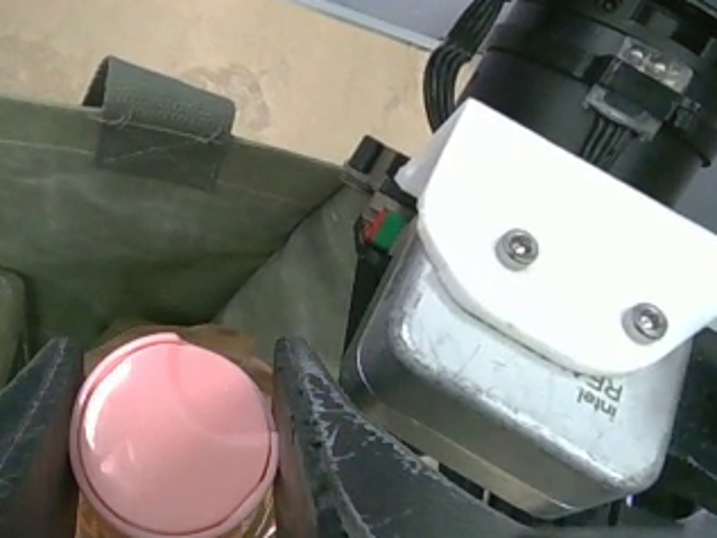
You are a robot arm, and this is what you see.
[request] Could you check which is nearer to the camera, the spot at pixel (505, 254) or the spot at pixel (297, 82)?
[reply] The spot at pixel (505, 254).
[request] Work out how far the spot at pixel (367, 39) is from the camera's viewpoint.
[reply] Approximately 26.6 in.
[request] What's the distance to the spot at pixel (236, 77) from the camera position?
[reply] Approximately 24.5 in.
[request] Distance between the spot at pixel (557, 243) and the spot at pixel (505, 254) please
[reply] Approximately 0.3 in.
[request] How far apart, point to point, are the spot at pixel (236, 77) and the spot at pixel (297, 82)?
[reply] Approximately 1.8 in.
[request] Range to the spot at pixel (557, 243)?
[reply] Approximately 5.5 in.
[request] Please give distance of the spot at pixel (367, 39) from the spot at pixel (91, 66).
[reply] Approximately 8.4 in.
